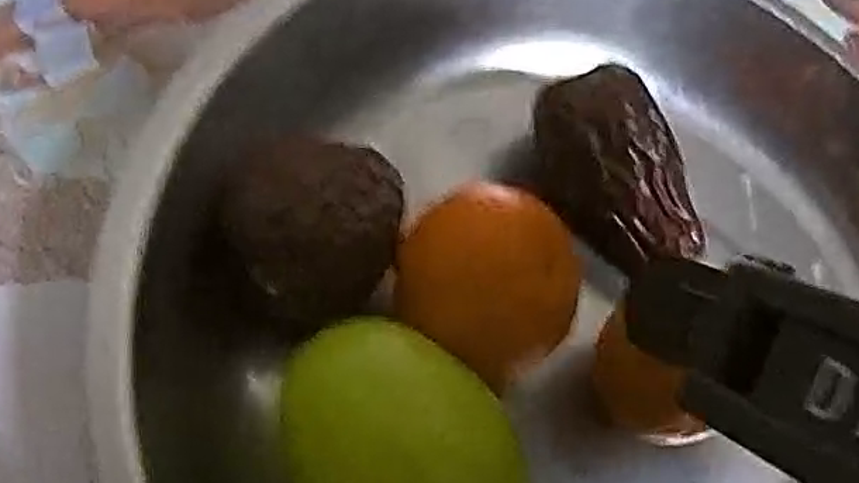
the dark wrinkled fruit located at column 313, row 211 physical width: 35 millimeters
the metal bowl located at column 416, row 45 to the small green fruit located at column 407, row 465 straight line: 107 millimeters
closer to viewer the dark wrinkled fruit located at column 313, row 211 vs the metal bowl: The dark wrinkled fruit
